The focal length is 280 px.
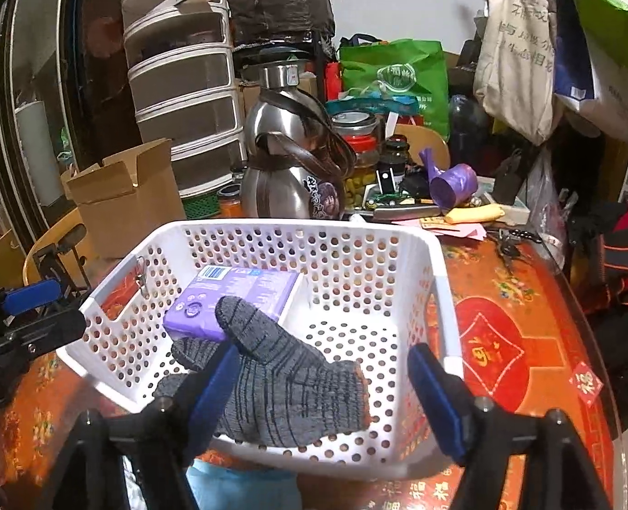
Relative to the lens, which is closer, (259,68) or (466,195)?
(466,195)

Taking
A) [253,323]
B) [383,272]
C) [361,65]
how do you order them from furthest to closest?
[361,65], [383,272], [253,323]

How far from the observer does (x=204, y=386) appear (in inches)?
3.33

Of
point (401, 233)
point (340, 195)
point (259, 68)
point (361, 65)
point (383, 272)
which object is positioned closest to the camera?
point (401, 233)

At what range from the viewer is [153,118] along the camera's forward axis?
1.466ft

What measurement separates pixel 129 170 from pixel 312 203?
308mm

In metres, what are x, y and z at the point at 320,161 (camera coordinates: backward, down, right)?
(-0.321, -0.111, 0.007)

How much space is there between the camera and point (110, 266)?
47.6 centimetres

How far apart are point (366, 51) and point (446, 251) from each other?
31.48 inches

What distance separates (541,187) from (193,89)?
2.740 ft

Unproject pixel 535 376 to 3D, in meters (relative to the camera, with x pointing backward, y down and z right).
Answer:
(-0.218, 0.132, 0.249)

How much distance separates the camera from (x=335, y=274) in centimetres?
29.4

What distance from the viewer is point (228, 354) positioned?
107mm

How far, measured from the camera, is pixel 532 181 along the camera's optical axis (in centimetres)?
55.3

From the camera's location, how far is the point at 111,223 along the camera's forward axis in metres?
0.435

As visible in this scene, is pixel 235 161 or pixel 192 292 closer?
pixel 192 292

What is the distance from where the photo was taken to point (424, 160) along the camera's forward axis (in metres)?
0.504

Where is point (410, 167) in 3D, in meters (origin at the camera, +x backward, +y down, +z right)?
(-0.558, -0.190, 0.205)

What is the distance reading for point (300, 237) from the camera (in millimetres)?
281

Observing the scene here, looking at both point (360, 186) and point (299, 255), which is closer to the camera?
point (299, 255)

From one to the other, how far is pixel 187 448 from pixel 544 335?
0.391 m

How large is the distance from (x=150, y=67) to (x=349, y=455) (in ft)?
2.174

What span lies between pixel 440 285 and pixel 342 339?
0.140 m
